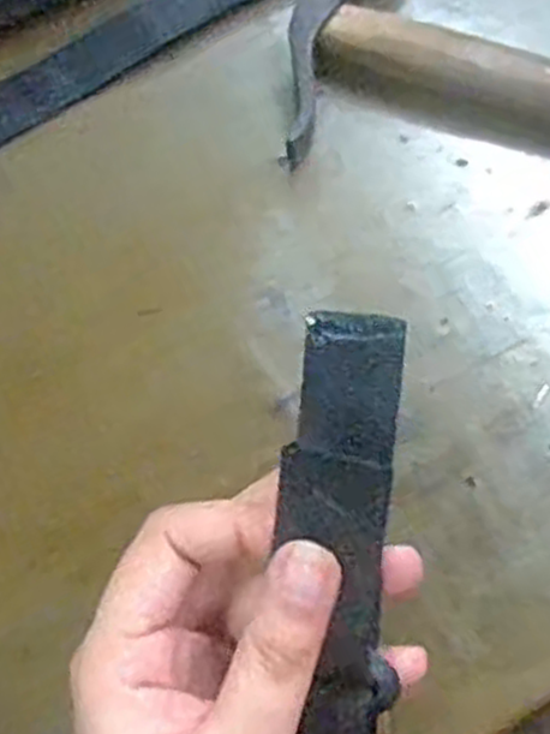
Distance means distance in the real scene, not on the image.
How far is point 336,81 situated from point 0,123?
0.152m

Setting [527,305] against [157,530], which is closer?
[157,530]

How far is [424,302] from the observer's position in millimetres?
368

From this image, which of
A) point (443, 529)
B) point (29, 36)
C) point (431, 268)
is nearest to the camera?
point (443, 529)

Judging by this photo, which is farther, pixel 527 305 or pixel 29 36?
pixel 29 36

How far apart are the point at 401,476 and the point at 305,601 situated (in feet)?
0.425

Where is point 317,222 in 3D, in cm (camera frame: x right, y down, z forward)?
(1.8, -6.0, 39.0)

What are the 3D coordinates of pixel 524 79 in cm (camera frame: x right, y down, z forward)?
(10.6, -12.1, 38.9)

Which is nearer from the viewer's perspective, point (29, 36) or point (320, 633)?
point (320, 633)

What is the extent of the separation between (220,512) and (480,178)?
0.700 feet

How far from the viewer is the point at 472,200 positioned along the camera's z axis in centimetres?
38.7

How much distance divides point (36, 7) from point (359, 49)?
14.7 centimetres

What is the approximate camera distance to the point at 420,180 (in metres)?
0.391

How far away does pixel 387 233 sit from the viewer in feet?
1.260

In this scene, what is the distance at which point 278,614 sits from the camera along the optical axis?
0.221 metres

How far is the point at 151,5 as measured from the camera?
427 mm

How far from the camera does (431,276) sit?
37.3 centimetres

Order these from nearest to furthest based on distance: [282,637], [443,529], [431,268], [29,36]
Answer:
[282,637] → [443,529] → [431,268] → [29,36]

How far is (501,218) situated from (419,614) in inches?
6.35

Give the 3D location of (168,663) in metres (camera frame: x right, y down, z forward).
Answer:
(-0.026, 0.072, 0.238)

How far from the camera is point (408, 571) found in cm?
24.9

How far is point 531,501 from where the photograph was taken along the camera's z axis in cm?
34.4

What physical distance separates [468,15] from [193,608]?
0.982 ft
